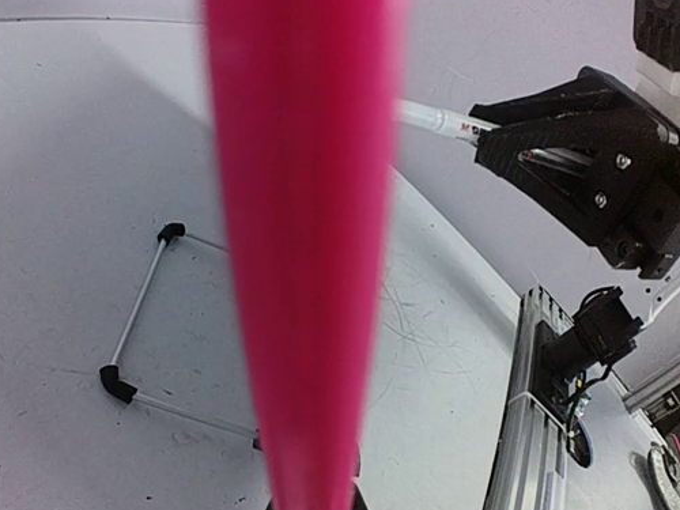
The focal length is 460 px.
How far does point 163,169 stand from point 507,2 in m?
0.57

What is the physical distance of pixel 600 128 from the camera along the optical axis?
155 mm

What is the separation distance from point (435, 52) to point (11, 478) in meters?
0.76

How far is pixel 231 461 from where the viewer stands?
0.852ft

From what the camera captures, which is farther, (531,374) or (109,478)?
(531,374)

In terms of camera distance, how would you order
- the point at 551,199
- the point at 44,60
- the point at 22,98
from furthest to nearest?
1. the point at 44,60
2. the point at 22,98
3. the point at 551,199

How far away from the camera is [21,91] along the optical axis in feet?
1.13

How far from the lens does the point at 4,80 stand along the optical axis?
339 millimetres

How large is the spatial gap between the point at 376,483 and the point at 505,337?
0.35 metres

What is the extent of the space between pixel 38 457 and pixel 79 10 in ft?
1.84

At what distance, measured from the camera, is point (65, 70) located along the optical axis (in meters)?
0.41

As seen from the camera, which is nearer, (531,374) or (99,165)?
(99,165)

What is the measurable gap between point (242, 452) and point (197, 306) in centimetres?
11.3

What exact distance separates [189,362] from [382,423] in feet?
0.53

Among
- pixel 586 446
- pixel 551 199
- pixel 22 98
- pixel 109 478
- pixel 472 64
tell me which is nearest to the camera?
pixel 551 199

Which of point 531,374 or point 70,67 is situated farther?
point 531,374

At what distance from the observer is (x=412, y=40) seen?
706mm

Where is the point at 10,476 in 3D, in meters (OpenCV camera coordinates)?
(-0.164, 0.111, 0.172)

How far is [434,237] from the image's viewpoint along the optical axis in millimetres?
666

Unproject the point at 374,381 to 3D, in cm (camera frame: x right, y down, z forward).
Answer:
(3.0, 10.7, 38.2)

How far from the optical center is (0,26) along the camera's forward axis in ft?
1.25

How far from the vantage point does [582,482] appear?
463 millimetres

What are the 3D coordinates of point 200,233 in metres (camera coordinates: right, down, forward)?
(-0.118, -0.019, 0.379)
